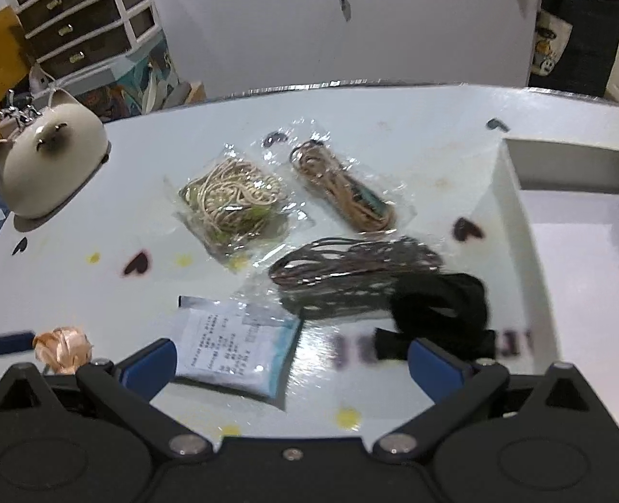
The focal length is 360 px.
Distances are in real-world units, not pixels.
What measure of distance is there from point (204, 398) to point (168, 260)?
134mm

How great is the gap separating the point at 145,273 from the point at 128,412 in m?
0.263

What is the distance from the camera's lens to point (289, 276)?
0.833ft

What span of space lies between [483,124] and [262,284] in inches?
12.04

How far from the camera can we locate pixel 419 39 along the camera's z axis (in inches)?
34.87

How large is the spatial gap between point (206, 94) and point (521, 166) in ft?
3.523

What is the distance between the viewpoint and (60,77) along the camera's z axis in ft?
2.477

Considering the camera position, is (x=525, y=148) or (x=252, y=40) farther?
(x=252, y=40)

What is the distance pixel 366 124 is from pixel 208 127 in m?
0.200

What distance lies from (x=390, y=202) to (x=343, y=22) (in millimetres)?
839

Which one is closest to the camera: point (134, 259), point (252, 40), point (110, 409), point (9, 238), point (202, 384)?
point (110, 409)

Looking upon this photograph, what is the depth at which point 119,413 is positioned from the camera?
6.0cm

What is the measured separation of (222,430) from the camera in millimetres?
211

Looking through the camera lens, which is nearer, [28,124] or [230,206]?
[230,206]

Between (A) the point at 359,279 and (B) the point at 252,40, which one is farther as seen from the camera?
(B) the point at 252,40

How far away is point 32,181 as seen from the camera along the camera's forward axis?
339 millimetres

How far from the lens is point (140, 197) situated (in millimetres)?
364

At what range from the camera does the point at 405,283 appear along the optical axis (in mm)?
215

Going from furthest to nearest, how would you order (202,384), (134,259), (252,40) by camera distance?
(252,40) > (134,259) > (202,384)

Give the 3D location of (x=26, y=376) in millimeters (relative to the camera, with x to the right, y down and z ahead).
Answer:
(-69, 31, 63)

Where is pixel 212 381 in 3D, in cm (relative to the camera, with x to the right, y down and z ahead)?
(-6.5, 8.8, 22.3)

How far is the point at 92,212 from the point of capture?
365mm

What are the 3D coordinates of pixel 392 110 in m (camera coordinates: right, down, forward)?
(0.098, -0.166, 0.393)
